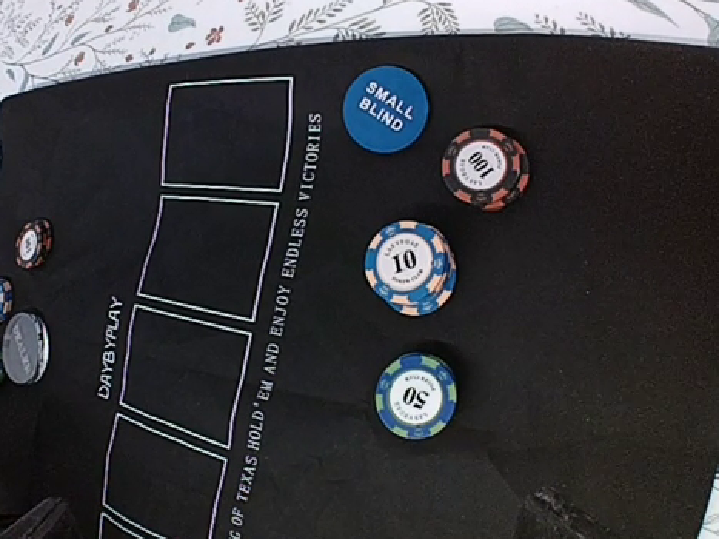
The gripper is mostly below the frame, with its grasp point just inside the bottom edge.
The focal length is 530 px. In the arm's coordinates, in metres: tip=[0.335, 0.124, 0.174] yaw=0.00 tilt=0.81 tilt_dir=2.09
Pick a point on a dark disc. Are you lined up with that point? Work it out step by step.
Dark disc: at (25, 348)
Going straight down, the gripper lands at: (456, 441)
Error right in the image ~ -0.335 m
Error up in the image ~ 0.058 m
Image right, in the arm's axes = (cos(yaw), sin(yaw)) = (cos(0.00), sin(0.00)) = (1.000, 0.000)
Image up, in the arm's axes = (-sin(yaw), cos(yaw)) = (0.000, 1.000)
Move = error right * image right + error up * image up = -0.335 * (1.000, 0.000) + 0.058 * (0.000, 1.000) = (-0.335, 0.058) m
Goal = tip + move = (0.335, 0.124) + (-0.335, 0.058) = (0.000, 0.182) m
Distance to move = sqrt((-0.335)**2 + 0.058**2) = 0.340 m
Lined up (within 0.02 m)? 0.340 >= 0.02, so no
